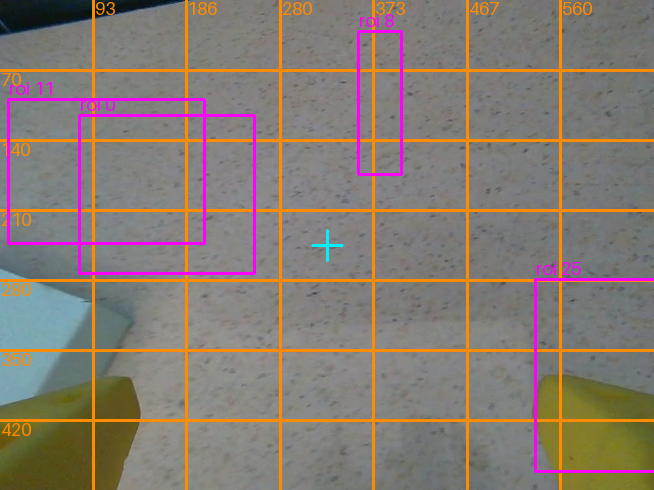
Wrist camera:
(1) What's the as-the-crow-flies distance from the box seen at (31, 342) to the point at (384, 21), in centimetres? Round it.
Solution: 37 cm
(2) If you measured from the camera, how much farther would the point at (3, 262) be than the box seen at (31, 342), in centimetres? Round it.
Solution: 8 cm
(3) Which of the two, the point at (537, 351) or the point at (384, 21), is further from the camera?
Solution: the point at (384, 21)
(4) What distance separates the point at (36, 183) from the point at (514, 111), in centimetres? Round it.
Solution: 40 cm
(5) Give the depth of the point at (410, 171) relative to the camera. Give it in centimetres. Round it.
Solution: 28 cm
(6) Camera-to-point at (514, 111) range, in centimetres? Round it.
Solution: 29 cm
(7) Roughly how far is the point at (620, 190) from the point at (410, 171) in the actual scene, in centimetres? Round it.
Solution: 13 cm
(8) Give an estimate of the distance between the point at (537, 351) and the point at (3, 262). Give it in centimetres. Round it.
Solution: 39 cm
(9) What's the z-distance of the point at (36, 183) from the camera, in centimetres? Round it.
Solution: 35 cm
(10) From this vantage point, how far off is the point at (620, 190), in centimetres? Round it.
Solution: 24 cm
